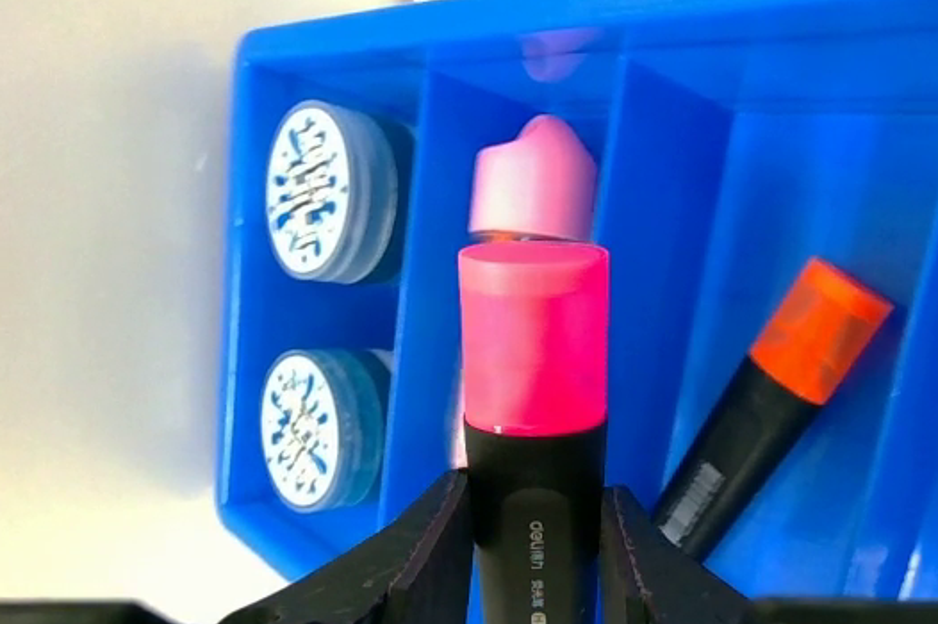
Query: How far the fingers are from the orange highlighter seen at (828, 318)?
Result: Around 3.8 inches, I'd say.
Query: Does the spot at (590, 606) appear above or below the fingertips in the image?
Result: The spot at (590, 606) appears below the fingertips in the image.
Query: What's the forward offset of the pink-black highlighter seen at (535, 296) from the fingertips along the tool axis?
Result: 0.2 inches ahead.
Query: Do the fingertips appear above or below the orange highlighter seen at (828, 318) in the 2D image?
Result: In the 2D image, the fingertips are below the orange highlighter seen at (828, 318).
